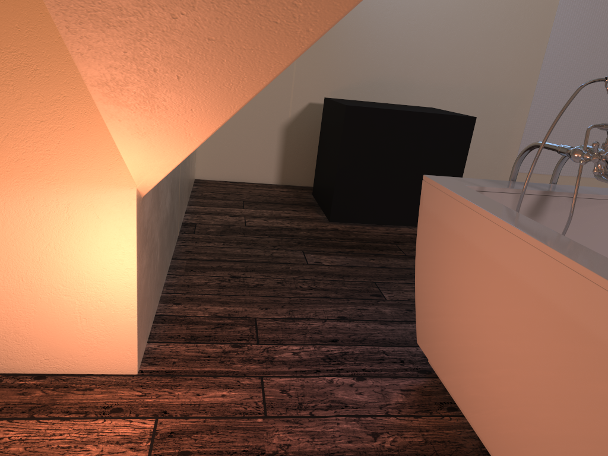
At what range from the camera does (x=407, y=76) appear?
4.37 meters

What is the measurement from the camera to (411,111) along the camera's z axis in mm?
3351

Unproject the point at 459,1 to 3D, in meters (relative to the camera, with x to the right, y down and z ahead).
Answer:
(1.25, -1.99, 4.23)

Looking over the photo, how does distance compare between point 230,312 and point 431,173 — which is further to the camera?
point 431,173

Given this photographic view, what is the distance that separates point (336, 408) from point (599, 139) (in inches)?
172

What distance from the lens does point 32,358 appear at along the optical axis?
1587 millimetres

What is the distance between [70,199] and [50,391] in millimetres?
574

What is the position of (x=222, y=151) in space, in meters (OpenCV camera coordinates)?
(-0.68, -0.81, 4.39)

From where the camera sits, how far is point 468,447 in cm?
149

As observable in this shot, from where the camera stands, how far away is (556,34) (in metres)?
4.40

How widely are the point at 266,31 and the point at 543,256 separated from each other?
29.1 inches

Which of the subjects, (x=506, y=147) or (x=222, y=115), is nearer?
(x=222, y=115)

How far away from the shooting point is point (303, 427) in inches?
59.0

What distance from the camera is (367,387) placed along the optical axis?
1.72 meters

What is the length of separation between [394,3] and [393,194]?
5.60ft

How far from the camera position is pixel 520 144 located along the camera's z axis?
15.4 ft

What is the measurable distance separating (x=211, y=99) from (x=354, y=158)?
2592 mm

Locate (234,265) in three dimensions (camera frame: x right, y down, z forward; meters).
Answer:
(-0.35, 0.08, 2.62)

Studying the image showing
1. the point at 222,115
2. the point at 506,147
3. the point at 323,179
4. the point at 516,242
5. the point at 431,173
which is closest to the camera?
the point at 222,115

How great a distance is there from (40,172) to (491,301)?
47.1 inches

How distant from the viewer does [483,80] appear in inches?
176

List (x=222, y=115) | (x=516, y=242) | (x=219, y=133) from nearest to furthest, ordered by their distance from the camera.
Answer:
1. (x=222, y=115)
2. (x=516, y=242)
3. (x=219, y=133)

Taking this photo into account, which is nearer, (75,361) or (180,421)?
(180,421)
